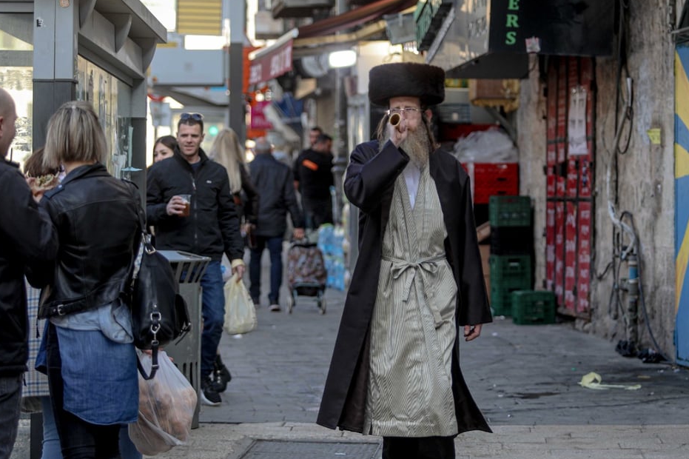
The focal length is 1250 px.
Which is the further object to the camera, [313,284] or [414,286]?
[313,284]

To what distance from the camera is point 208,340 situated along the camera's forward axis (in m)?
8.44

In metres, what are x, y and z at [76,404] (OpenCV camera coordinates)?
(-0.95, 0.62, 4.45)

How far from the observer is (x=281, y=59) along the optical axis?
59.7 ft

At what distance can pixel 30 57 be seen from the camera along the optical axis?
5494 millimetres

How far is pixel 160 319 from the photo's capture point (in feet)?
14.8

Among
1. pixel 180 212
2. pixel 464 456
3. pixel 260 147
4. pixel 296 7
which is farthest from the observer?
pixel 296 7

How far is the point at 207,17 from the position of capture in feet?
71.9

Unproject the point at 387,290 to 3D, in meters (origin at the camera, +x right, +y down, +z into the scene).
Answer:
(0.18, 0.26, 5.31)

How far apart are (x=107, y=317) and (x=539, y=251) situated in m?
10.6

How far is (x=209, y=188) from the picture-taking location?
28.4 feet

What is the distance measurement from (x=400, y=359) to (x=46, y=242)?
66.4 inches

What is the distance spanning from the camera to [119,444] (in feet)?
16.1

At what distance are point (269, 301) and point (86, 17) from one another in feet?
36.1

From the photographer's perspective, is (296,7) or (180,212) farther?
(296,7)

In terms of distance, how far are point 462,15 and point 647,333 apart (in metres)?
4.10

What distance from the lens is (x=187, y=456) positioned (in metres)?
6.95

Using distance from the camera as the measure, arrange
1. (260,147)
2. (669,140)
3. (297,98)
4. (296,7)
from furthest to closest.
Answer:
(297,98), (296,7), (260,147), (669,140)

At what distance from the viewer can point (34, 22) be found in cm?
530

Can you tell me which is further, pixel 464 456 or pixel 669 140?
pixel 669 140

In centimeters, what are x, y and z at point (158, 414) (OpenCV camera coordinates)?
(-73, 72, 488)

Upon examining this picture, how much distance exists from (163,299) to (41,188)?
86cm

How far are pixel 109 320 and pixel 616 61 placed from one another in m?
8.36
